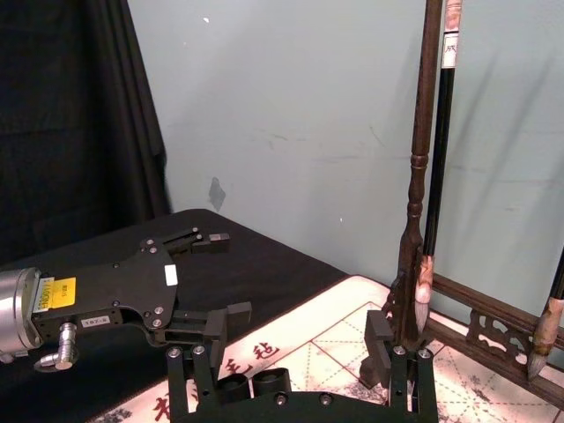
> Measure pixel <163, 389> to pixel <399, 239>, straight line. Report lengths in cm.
The distance is about 31.2 cm.
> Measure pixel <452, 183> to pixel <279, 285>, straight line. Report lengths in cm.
The distance is about 24.9 cm.
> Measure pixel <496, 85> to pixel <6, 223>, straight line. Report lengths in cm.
The distance is about 94.4 cm.
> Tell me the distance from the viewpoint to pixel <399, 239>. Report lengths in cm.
Roughly 43.5 cm from the viewpoint.
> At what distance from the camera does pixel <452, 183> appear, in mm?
About 369 mm from the camera.
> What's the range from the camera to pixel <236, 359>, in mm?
Somewhere near 359 mm.
